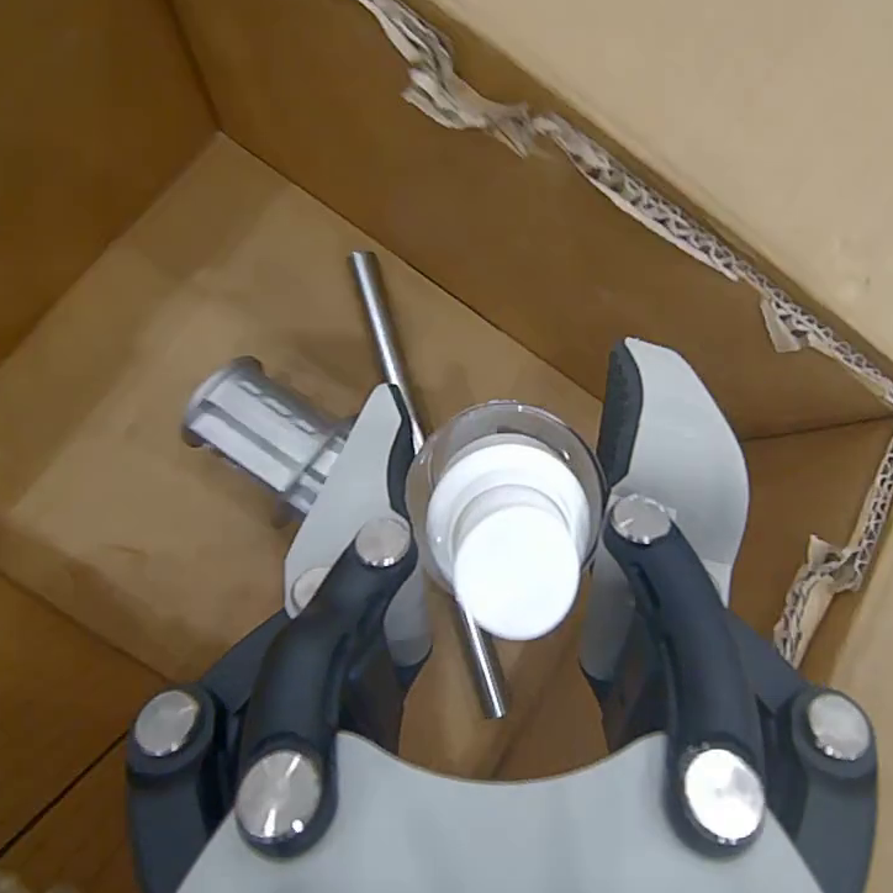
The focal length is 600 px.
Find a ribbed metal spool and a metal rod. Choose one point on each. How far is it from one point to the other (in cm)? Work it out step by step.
Ribbed metal spool: pixel (252, 421), depth: about 24.1 cm
Metal rod: pixel (379, 331), depth: about 29.6 cm
Offset across the image: about 5.4 cm
Depth offset = 29.6 - 24.1 = 5.5 cm
Distance = sqrt(offset across the image^2 + depth offset^2) = sqrt(5.4^2 + 5.5^2) = 7.7 cm
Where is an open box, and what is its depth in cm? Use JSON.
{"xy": [619, 21], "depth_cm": 17.3}
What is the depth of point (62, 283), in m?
0.268
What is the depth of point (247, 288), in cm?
29.4
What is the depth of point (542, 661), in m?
0.292
